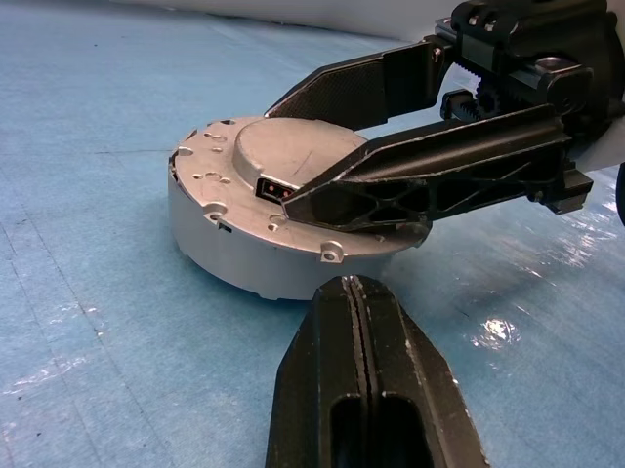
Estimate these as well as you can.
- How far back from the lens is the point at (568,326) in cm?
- about 16.2 centimeters
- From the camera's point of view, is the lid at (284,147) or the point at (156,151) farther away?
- the point at (156,151)
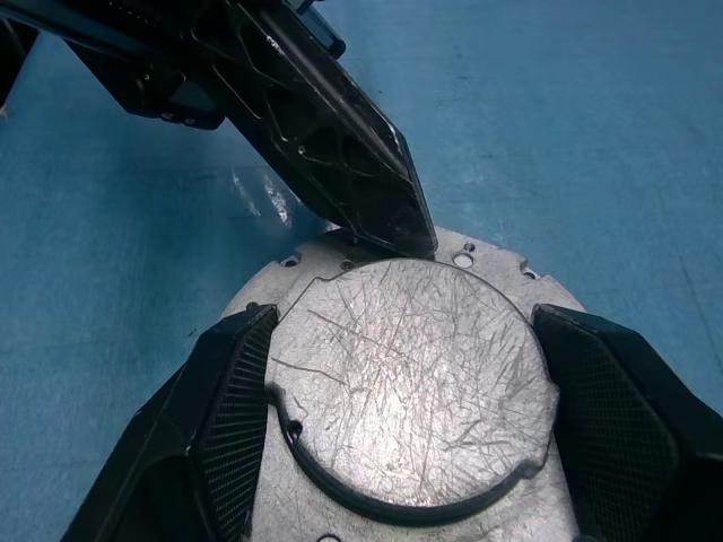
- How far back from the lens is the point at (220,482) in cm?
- about 6.6 centimeters
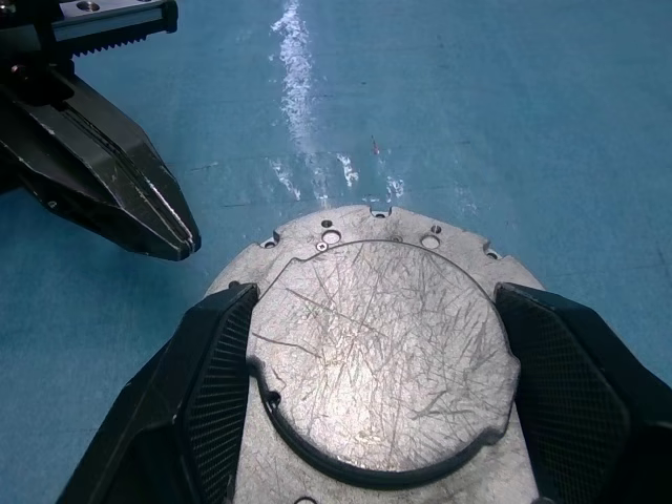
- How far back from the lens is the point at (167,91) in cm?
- about 19.6 centimeters
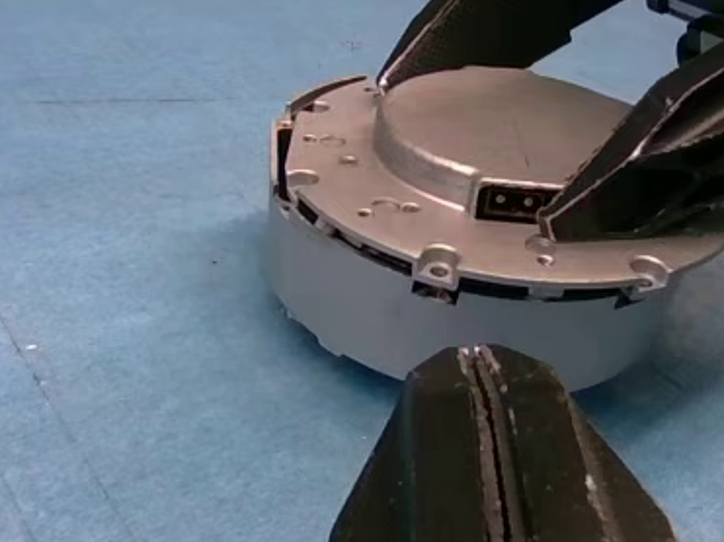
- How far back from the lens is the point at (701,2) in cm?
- about 17.1 centimeters
